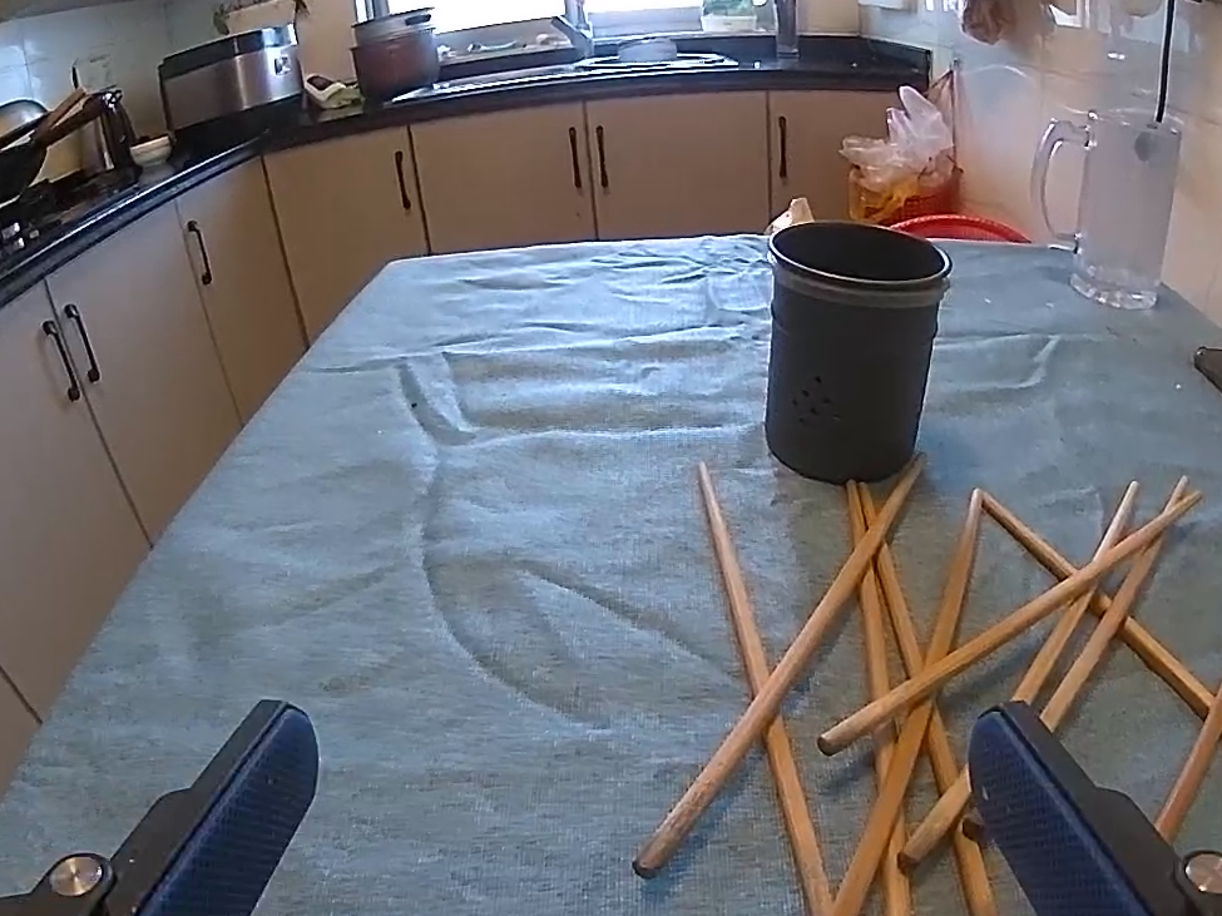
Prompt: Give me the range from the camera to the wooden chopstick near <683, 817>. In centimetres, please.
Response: 19.7 cm.

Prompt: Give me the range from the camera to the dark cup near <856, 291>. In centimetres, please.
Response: 28.7 cm.

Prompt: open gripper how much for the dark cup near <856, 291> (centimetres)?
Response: 6.9 cm.

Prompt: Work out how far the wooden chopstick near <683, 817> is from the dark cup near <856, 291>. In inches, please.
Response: 8.0 in.

